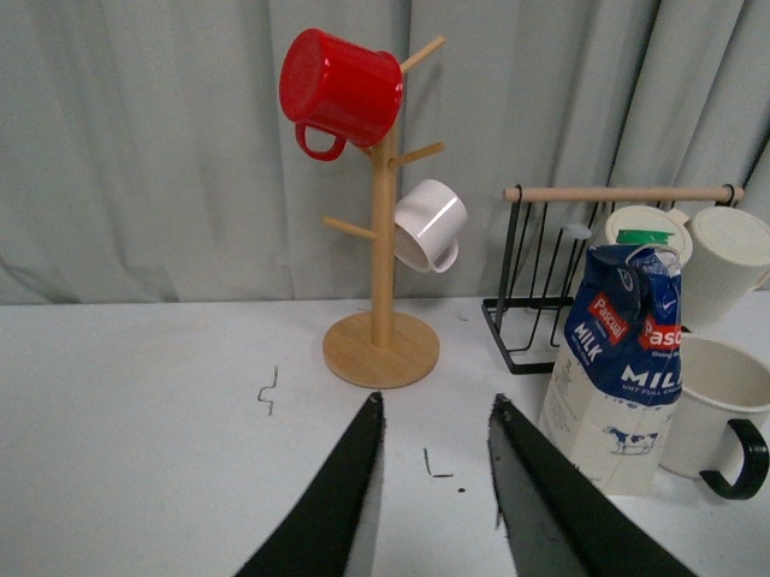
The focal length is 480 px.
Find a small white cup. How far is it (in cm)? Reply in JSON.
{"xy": [723, 405], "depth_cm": 34.2}
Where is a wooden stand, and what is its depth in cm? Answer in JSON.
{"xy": [378, 349], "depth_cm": 50.7}
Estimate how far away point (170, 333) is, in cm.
54.6
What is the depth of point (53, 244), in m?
0.53
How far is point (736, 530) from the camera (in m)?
0.35
